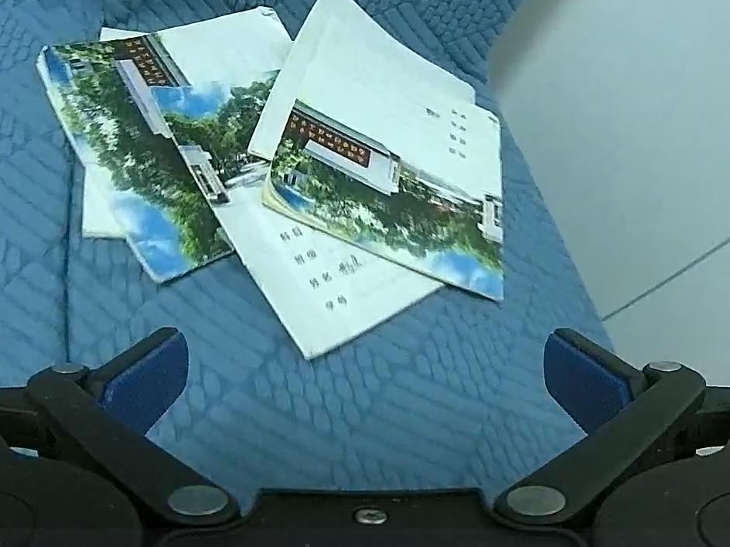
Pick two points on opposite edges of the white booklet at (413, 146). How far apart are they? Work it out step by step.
Actual size ≈ 19.0 cm
Edges: (274, 83), (501, 186)
Apparent size = sqrt((501 - 274)^2 + (186 - 83)^2) = 249 px
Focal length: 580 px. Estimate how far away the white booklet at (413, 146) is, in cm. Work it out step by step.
Distance = focal length * actual size / apparent size = 580 * 19.0 / 249 = 44.3 cm
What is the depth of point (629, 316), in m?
0.511
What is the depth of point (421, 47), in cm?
51.3
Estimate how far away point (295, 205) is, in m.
0.344
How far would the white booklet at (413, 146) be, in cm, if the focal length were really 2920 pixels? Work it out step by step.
Distance = focal length * actual size / apparent size = 2920 * 19.0 / 249 = 222.8 cm
